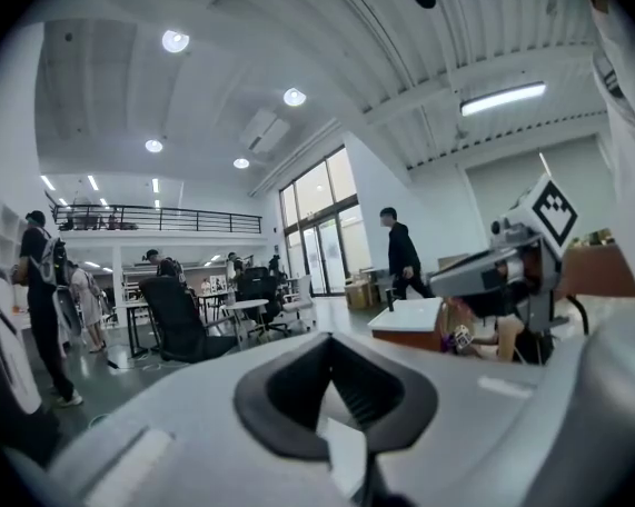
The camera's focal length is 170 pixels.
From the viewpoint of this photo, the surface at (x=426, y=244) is 292.8 cm away.
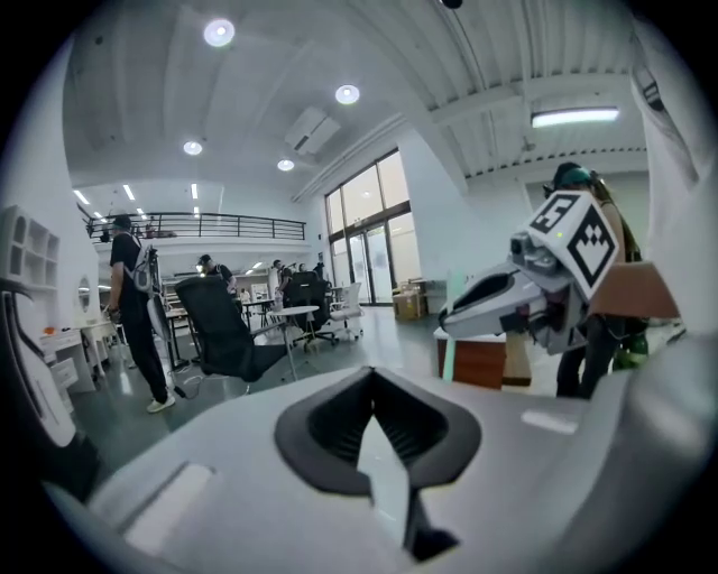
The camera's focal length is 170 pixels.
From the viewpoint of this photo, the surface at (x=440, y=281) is 330.5 cm away.
